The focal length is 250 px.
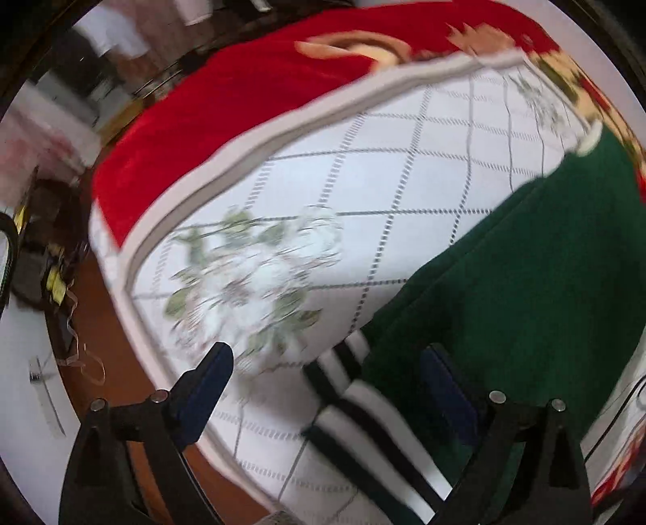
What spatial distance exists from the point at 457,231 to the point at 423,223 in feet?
0.101

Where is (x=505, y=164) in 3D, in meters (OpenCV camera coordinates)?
(0.196, -0.116, 0.195)

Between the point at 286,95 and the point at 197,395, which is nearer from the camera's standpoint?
the point at 197,395

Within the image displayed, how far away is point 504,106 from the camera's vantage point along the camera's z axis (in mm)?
221

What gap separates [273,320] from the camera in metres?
0.173

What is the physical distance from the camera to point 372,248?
17.9 cm

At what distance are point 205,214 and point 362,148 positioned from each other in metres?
0.150

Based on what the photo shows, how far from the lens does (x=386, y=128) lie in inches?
8.18

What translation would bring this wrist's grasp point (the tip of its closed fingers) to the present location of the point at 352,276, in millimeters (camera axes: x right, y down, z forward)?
(20, -31, 43)

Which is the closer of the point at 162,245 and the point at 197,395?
the point at 197,395

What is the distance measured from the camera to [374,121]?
0.209 metres

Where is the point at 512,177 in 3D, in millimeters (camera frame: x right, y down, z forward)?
(199, -101, 191)

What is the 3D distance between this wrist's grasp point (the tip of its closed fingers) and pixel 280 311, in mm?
54

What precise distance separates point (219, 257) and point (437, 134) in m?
0.239

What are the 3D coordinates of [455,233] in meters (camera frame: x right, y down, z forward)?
(0.107, -0.031, 0.181)

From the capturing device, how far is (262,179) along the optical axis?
192mm

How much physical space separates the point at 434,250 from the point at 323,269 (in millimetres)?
88

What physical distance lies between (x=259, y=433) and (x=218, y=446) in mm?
45

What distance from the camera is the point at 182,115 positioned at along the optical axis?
20.2 cm

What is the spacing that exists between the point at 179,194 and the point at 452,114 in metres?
0.302

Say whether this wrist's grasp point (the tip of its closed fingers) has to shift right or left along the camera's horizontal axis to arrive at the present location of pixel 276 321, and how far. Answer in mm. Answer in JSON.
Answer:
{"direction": "left", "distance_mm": 35}

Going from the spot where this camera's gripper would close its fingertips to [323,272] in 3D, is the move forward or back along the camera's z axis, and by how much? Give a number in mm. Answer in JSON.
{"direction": "forward", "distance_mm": 45}

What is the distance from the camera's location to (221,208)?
18.7cm

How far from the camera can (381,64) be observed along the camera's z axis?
22.0 cm

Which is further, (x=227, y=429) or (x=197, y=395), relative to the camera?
(x=227, y=429)
